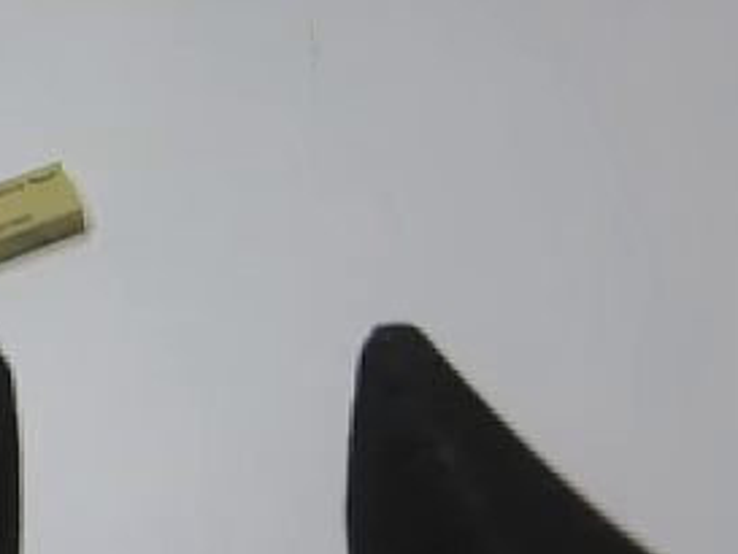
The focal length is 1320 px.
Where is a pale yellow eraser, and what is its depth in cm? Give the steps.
Pixel: (28, 212)
Edge pixels: (15, 180), (39, 246)
Span in pixels = √((39 - 15)² + (246 - 180)²) = 70 px
True span ≈ 2.1 cm
Depth = focal length × true span / span in pixels = 1320 × 2.1 / 70 = 39.6 cm
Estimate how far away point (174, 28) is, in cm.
44.4
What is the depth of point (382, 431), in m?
0.105
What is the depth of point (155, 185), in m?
0.406
